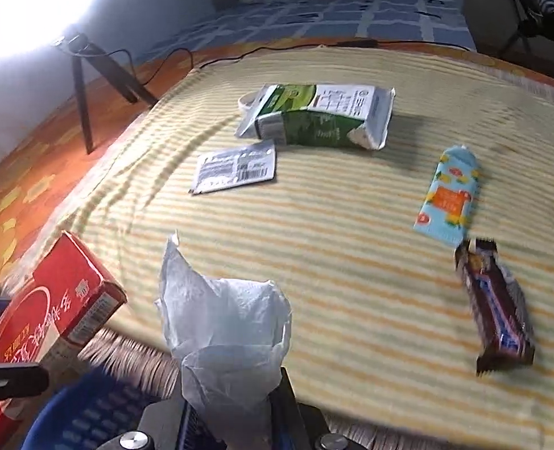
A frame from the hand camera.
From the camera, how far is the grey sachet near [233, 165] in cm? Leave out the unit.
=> 32.7
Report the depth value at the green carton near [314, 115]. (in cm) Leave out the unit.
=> 30.8
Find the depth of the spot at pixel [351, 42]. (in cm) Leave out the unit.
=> 54.9
